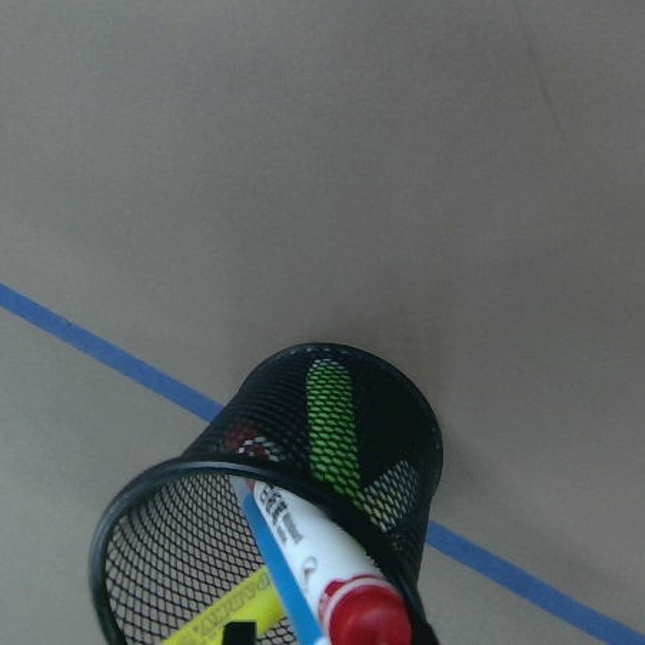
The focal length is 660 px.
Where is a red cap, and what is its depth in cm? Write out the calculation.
Pixel: (371, 615)
Edges: (331, 614), (406, 614)
Size in pixels = 406 - 331 = 75 px
Physical size ≈ 1.4 cm
Depth = focal length * physical size / size in pixels = 660 * 1.4 / 75 = 12.3 cm
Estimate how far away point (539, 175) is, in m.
0.206
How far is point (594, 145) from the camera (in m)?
0.199
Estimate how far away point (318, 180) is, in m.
0.228
